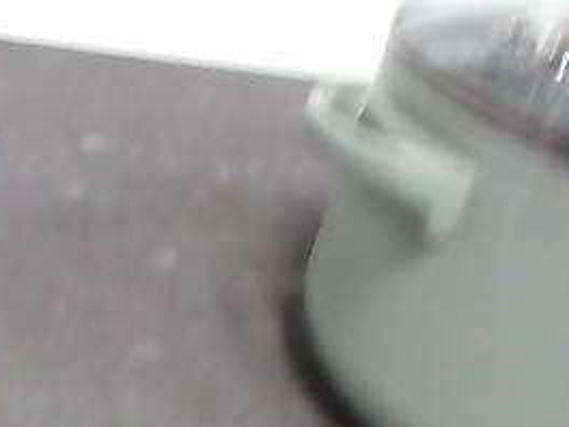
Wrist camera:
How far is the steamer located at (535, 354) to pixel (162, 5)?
About 54.4 cm.
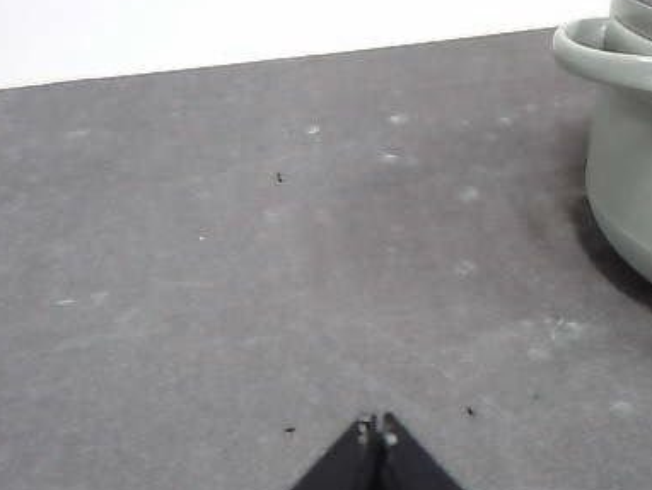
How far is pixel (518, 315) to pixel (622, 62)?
About 12.5 cm.
